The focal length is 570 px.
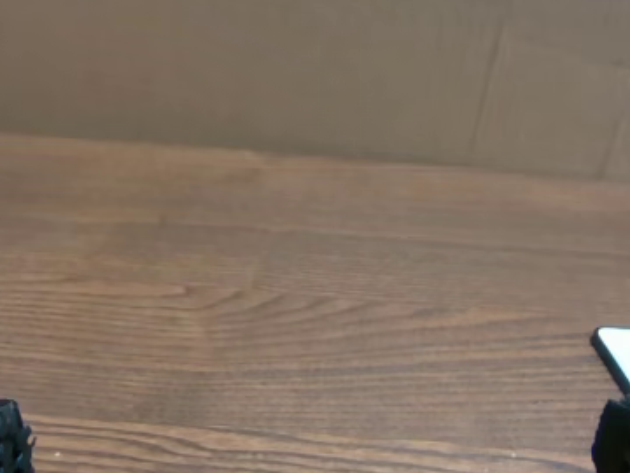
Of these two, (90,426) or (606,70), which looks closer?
(90,426)

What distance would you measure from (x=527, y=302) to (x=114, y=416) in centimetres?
28.9

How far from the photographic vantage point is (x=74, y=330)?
1.157ft

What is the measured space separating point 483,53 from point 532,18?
2.12 inches

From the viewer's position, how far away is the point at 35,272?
401mm

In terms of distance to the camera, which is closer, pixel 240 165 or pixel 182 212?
pixel 182 212

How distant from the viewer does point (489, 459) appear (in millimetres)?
295

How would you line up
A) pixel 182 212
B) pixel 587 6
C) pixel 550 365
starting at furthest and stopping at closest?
pixel 587 6
pixel 182 212
pixel 550 365

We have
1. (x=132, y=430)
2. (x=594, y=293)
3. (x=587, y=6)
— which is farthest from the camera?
(x=587, y=6)

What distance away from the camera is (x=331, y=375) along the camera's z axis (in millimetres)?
338

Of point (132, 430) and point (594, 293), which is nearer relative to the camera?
point (132, 430)

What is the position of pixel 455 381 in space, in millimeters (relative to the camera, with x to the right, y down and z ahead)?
(84, 86, 342)

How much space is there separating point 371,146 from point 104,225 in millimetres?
296

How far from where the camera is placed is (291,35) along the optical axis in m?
0.565

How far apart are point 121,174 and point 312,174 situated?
18.6 centimetres

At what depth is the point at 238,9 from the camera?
1.819ft

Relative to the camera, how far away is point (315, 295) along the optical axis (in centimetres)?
40.4

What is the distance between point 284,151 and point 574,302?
1.090ft

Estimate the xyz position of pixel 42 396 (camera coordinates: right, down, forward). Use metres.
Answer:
(-0.148, 0.087, 0.306)

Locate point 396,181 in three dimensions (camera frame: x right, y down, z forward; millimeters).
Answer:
(82, -56, 577)

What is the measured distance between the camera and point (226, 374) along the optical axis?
0.332m

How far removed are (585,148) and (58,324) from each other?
54.0 centimetres

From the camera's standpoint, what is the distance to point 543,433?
313mm
